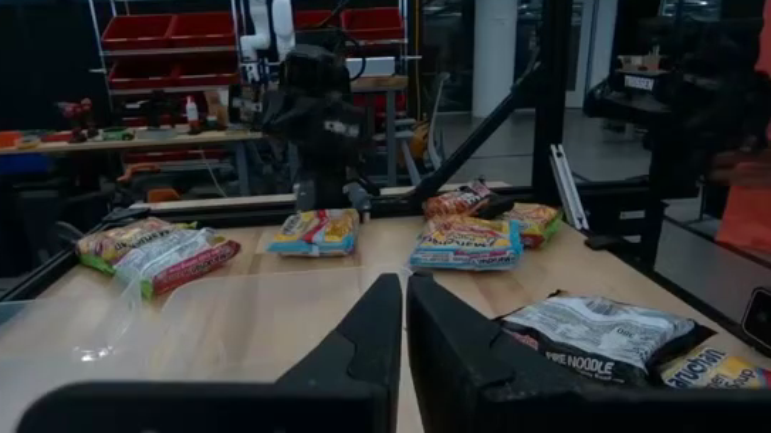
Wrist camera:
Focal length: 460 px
To bring the tool in line with the yellow Maruchan beef packet @ <707, 369>, nudge it right.
The approach-axis offset between the TCP and the yellow Maruchan beef packet @ <707, 369> is 18 cm.
